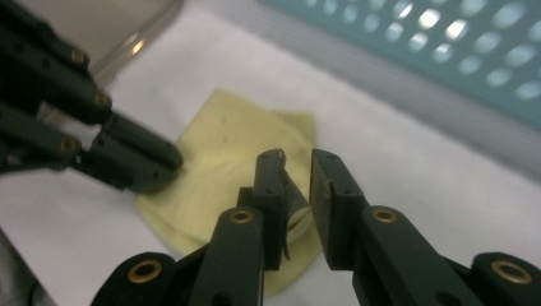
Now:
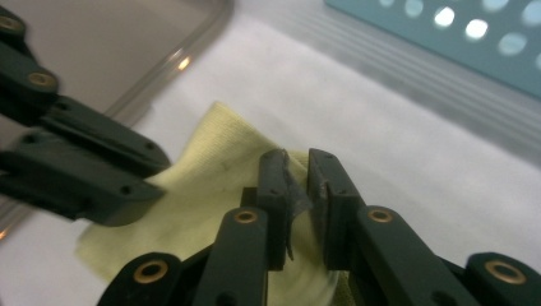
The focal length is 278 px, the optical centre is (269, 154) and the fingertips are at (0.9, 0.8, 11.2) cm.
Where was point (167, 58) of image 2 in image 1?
[126, 40]
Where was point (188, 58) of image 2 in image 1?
[141, 41]
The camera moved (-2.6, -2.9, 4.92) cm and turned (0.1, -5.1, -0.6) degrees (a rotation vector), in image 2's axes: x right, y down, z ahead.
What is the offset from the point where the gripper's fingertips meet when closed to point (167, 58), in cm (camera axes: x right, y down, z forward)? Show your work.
Match in image 1: (126, 40)
Lens distortion: small, but the point shifts too little to triangulate reliably
Depth by eye: about 17.5 cm
Right of the camera = (x - centre x) * depth / focal length = (167 - 269) * 17.5 / 278 = -6.4 cm
Down from the camera = (y - centre y) * depth / focal length = (58 - 154) * 17.5 / 278 = -6.0 cm
From the fingertips = (right, down, depth) - fingertips = (-6.4, -6.0, 17.5) - (0.9, 0.8, 11.2) = (-7.3, -6.8, 6.3) cm
Would the fingertips close on that exact spot? no
